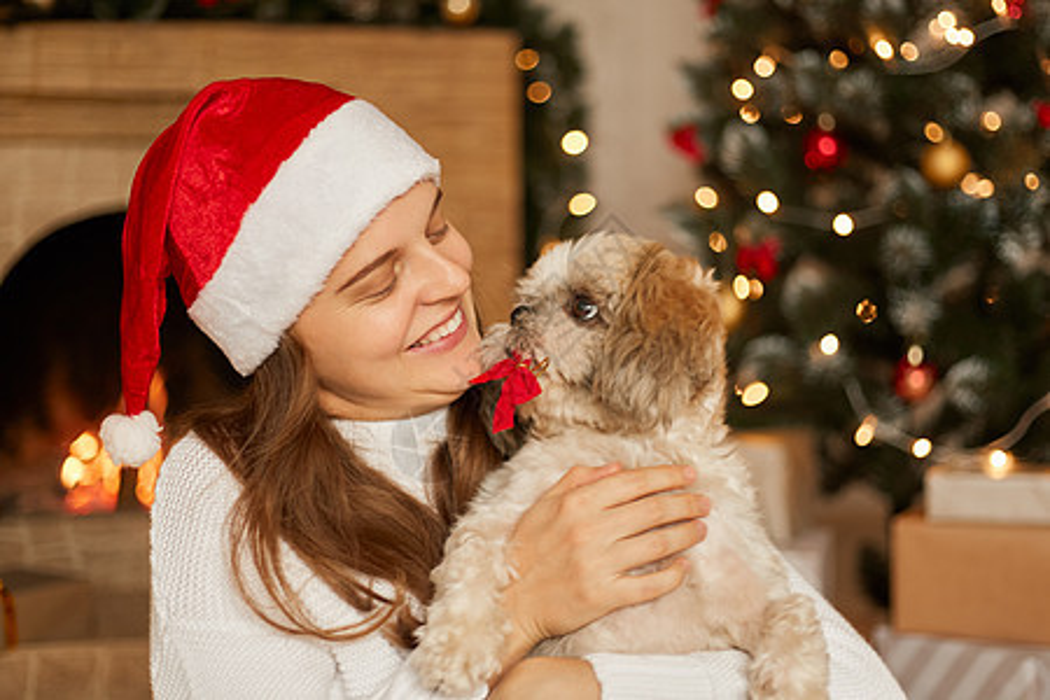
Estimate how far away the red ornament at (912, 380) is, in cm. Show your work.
Edges: (908, 361), (908, 402)
True size ≈ 13.9 cm
Size in pixels = 402 - 361 = 41 px
Focal length ≈ 1030 px
Distance = focal length * true size / size in pixels = 1030 * 13.9 / 41 = 349.2 cm
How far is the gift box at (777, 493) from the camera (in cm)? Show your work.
Edges: (744, 432), (785, 547)
True size ≈ 38.5 cm
Size in pixels = sqrt((785 - 744)^2 + (547 - 432)^2) = 122 px
Distance = focal length * true size / size in pixels = 1030 * 38.5 / 122 = 325.0 cm
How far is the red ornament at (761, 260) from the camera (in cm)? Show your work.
Edges: (764, 238), (764, 283)
True size ≈ 15.5 cm
Size in pixels = 283 - 238 = 45 px
Distance = focal length * true size / size in pixels = 1030 * 15.5 / 45 = 354.8 cm
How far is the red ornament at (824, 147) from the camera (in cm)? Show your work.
Edges: (818, 129), (818, 171)
True size ≈ 14.8 cm
Size in pixels = 171 - 129 = 42 px
Distance = focal length * true size / size in pixels = 1030 * 14.8 / 42 = 363.0 cm
